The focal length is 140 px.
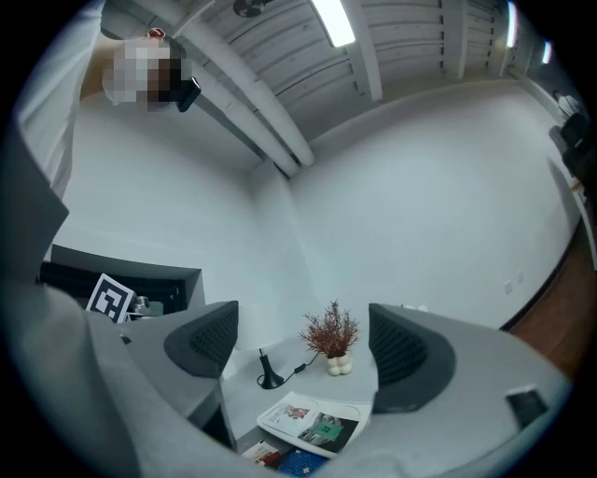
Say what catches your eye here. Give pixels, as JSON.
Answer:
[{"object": "narrower red-and-white packet", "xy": [263, 455]}]

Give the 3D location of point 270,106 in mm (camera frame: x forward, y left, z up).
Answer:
(833, 230, 991)

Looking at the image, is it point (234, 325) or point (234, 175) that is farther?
point (234, 175)

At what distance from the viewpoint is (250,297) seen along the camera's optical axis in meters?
0.902

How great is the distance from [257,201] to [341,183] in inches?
35.23

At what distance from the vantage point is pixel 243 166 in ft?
5.013

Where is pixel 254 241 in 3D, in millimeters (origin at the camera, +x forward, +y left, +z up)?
(1227, 415, -43)

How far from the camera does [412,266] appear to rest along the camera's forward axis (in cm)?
88.6

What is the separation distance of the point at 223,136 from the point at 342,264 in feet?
5.482

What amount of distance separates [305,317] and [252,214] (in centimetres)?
108.1

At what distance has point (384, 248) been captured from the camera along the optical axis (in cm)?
101.3

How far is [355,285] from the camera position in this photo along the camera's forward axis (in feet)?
3.496

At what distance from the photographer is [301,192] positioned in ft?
4.840

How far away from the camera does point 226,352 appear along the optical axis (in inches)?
2.49

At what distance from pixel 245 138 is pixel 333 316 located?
1830 millimetres

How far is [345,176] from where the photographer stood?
1275 millimetres

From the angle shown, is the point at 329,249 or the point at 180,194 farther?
the point at 329,249

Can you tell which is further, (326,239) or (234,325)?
(326,239)
